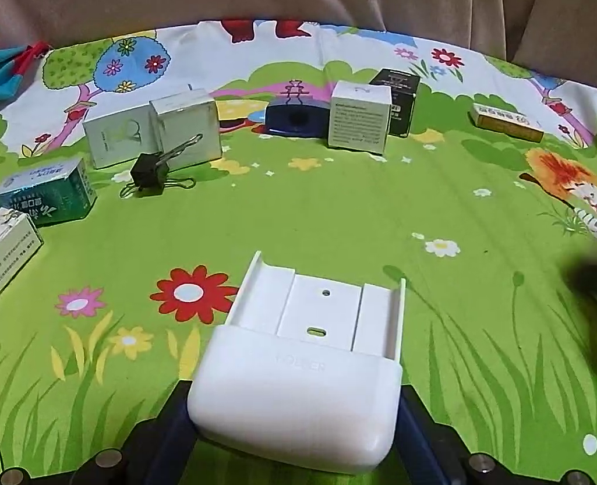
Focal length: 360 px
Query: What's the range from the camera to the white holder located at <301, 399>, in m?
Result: It's about 0.089 m away.
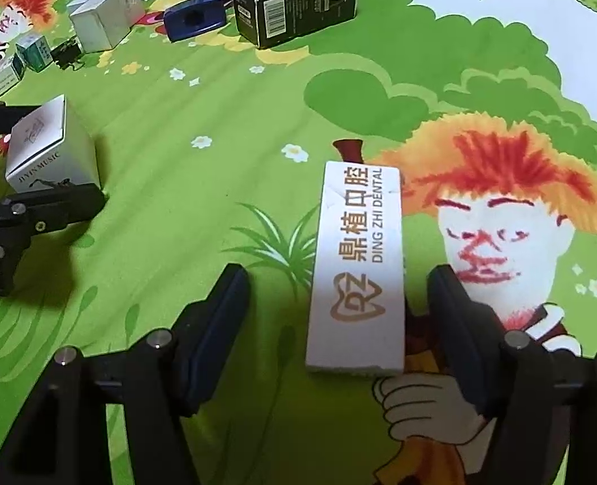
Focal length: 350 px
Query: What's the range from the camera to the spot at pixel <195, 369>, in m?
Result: It's about 0.080 m away.
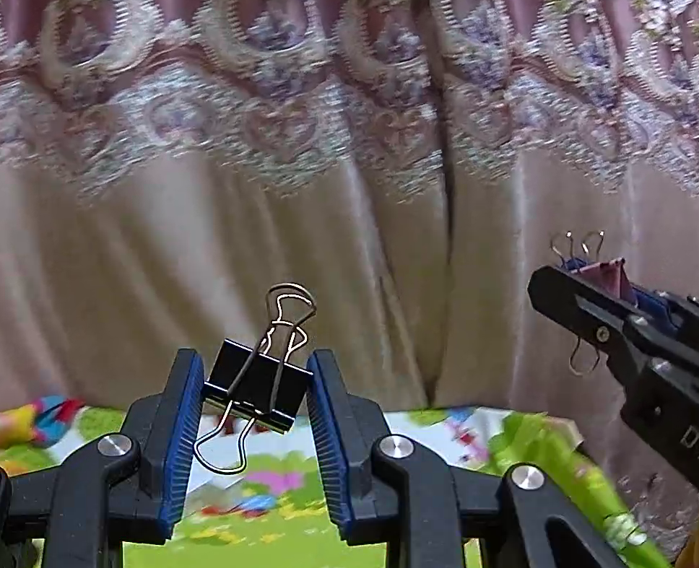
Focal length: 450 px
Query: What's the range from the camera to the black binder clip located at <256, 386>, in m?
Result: It's about 0.116 m away.
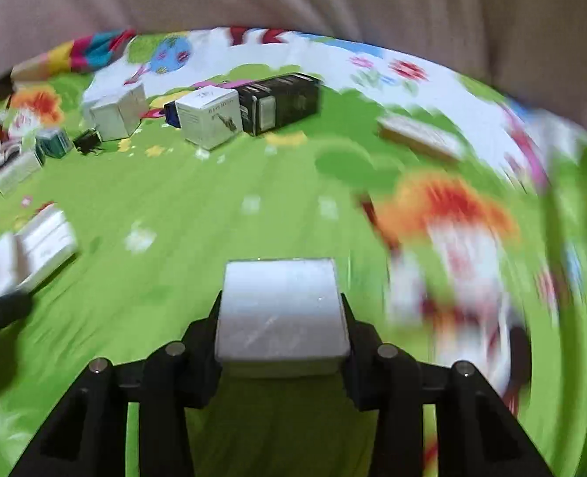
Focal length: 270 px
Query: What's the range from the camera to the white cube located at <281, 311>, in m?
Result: It's about 0.092 m away.
